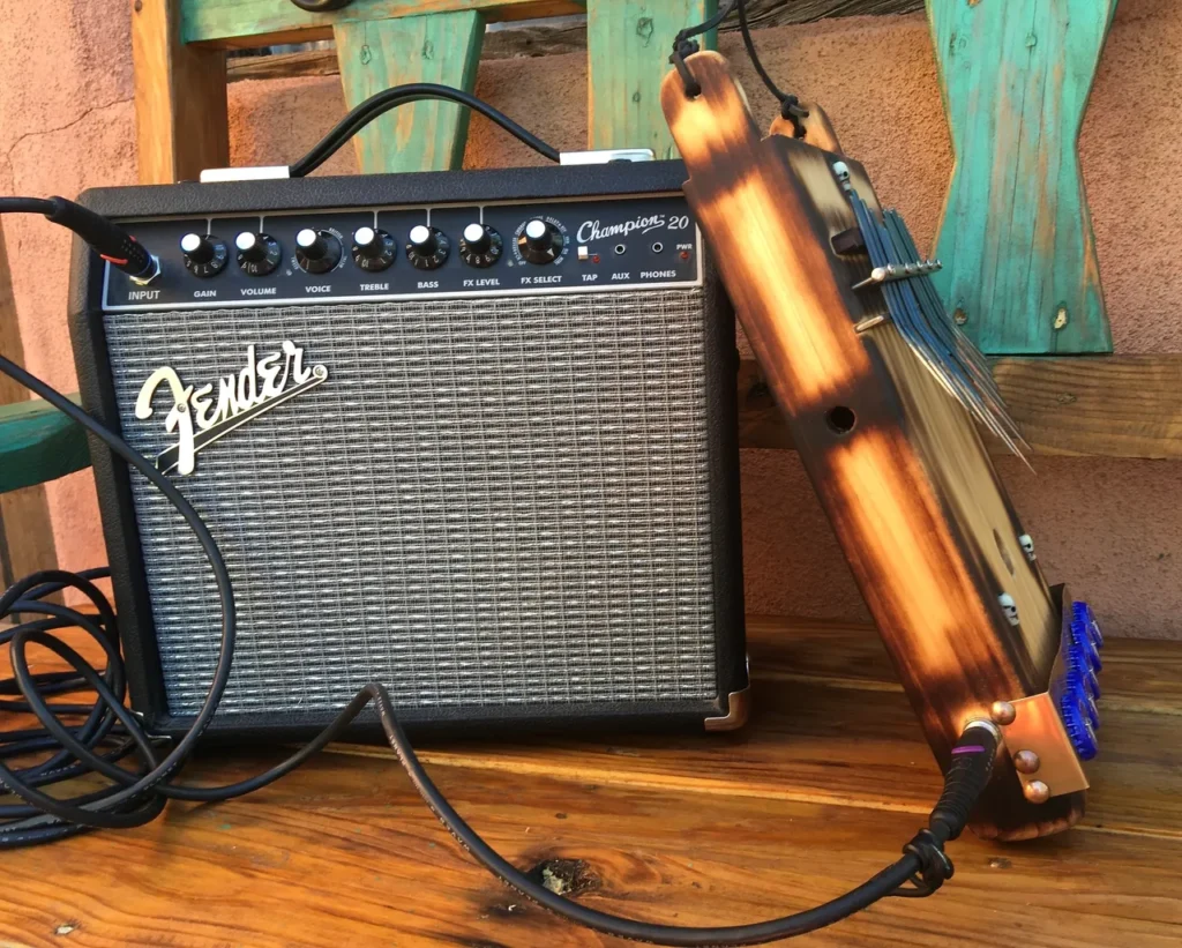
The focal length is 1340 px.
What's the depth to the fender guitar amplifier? Around 28.2 in.
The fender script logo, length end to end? Around 4.0 in.
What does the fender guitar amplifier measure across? Around 14.1 in.
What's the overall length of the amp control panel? Around 12.1 in.
